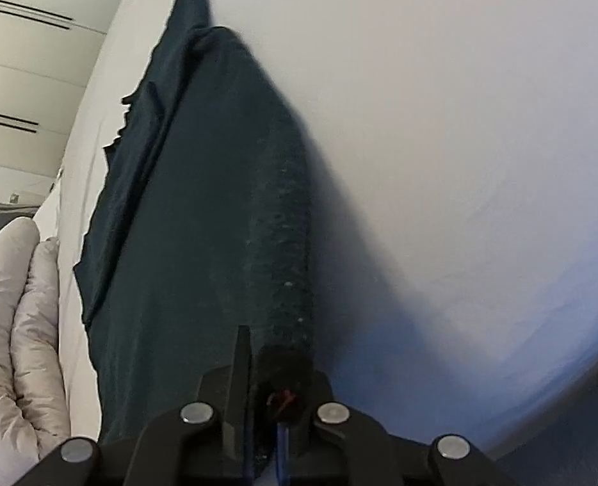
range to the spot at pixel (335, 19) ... 8 inches.
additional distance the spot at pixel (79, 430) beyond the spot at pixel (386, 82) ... 19 inches.
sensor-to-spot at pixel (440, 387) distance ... 5 inches.
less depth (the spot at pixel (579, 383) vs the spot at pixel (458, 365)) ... The spot at pixel (579, 383).
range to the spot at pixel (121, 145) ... 20 inches.
